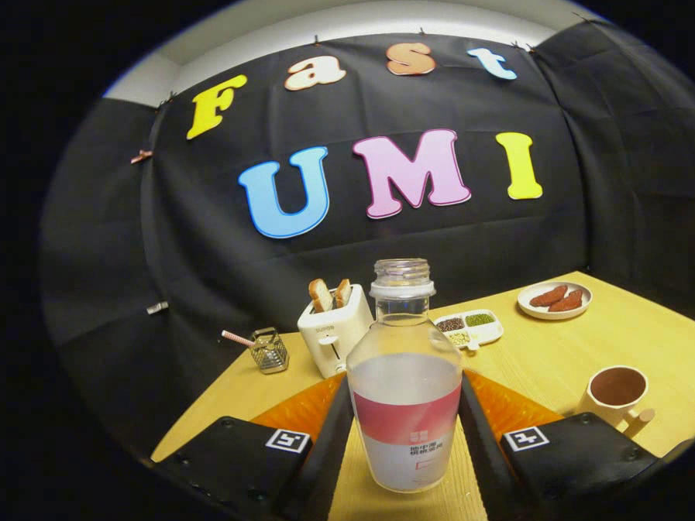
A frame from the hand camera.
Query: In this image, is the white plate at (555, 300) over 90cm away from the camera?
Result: no
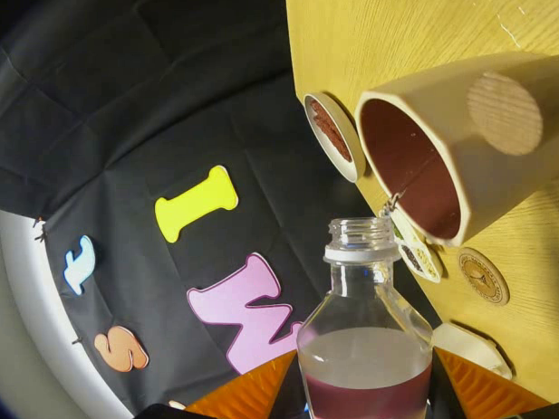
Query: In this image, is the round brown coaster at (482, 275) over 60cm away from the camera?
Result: no
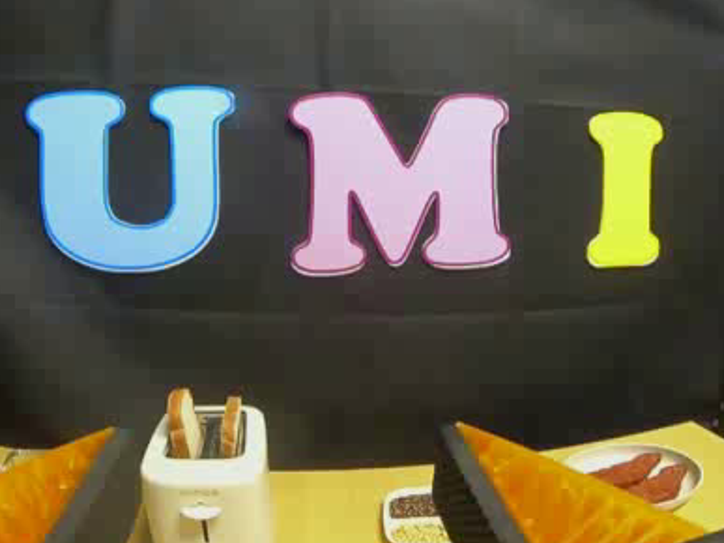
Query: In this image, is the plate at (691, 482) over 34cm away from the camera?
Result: yes
